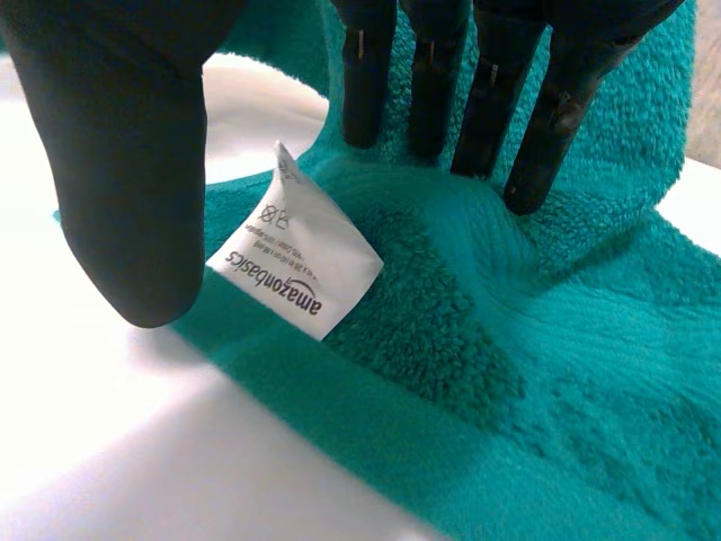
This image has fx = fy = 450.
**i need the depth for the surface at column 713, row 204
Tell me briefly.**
The camera is separated from the surface at column 713, row 204 by 16.1 inches.

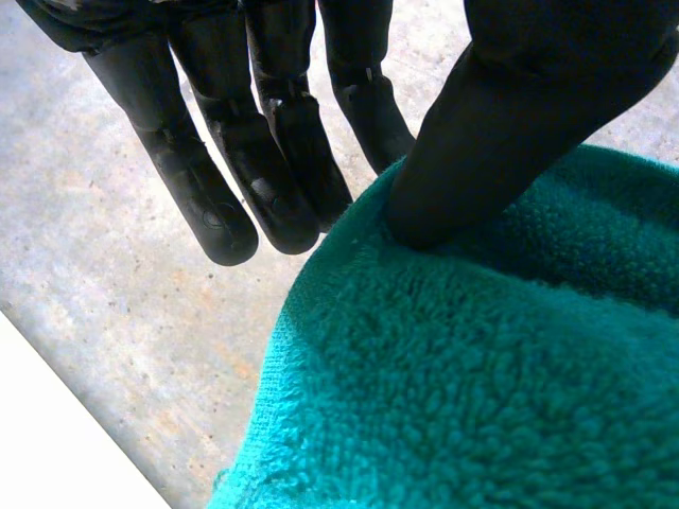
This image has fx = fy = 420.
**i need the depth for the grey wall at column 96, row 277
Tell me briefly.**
The camera is separated from the grey wall at column 96, row 277 by 29.2 inches.

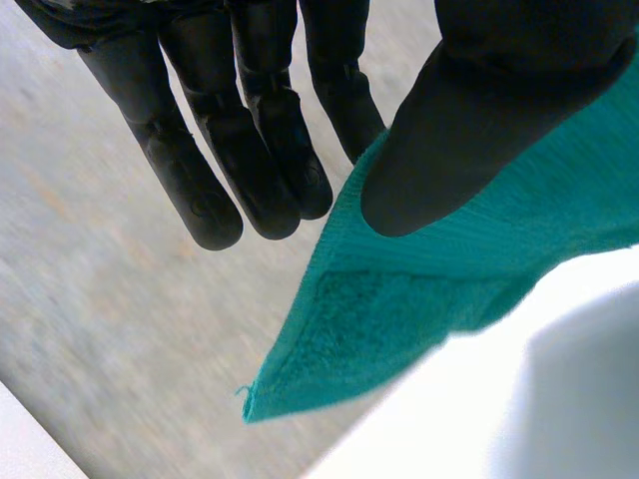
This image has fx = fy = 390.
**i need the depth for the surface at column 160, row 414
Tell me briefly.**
The camera is separated from the surface at column 160, row 414 by 23.7 inches.

